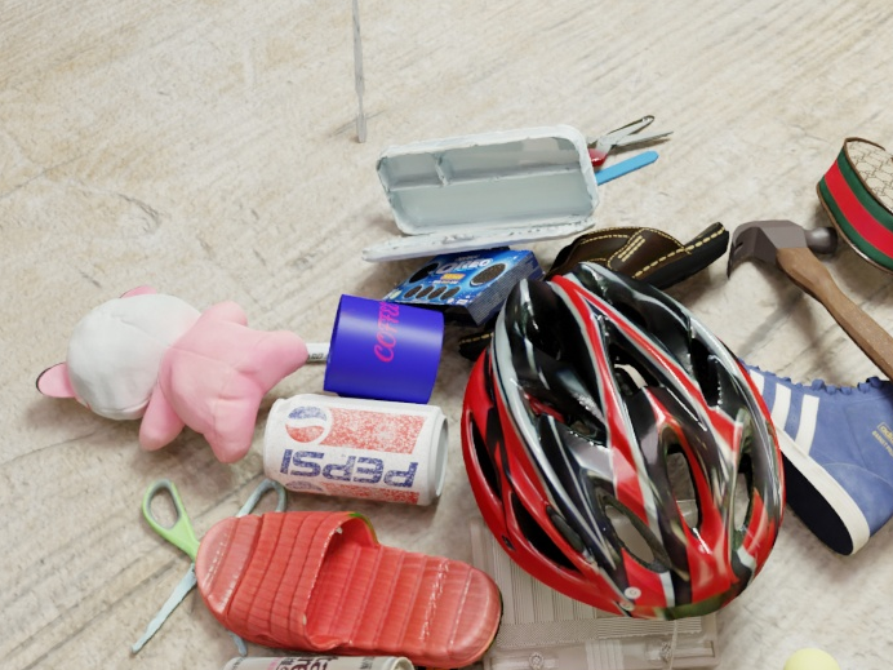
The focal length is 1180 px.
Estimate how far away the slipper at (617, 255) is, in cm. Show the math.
Edge pixels: (459, 338), (728, 237)
True size parallel to the image plane ≈ 24.9 cm
Size in pixels = sqrt((728 - 459)^2 + (338 - 237)^2) = 287 px
Distance = focal length * true size / size in pixels = 1180 * 24.9 / 287 = 102.4 cm
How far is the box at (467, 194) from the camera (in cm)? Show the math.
Edge pixels: (364, 252), (593, 219)
True size parallel to the image plane ≈ 20.5 cm
Size in pixels = sqrt((593 - 364)^2 + (252 - 219)^2) = 231 px
Distance = focal length * true size / size in pixels = 1180 * 20.5 / 231 = 104.7 cm
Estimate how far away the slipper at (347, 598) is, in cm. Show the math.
Edge pixels: (194, 565), (500, 602)
True size parallel to the image plane ≈ 22.3 cm
Size in pixels = sqrt((500 - 194)^2 + (602 - 565)^2) = 308 px
Distance = focal length * true size / size in pixels = 1180 * 22.3 / 308 = 85.4 cm
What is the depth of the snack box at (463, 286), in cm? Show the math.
Edge pixels: (383, 299), (541, 276)
True size parallel to the image plane ≈ 13.8 cm
Size in pixels = sqrt((541 - 383)^2 + (299 - 276)^2) = 160 px
Distance = focal length * true size / size in pixels = 1180 * 13.8 / 160 = 101.8 cm
